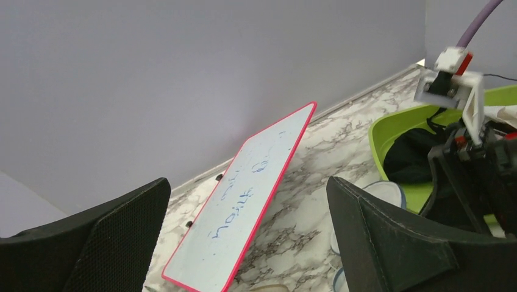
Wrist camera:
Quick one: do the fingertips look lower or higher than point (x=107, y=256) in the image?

higher

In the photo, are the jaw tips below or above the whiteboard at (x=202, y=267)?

above

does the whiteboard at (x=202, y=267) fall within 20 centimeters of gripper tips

no

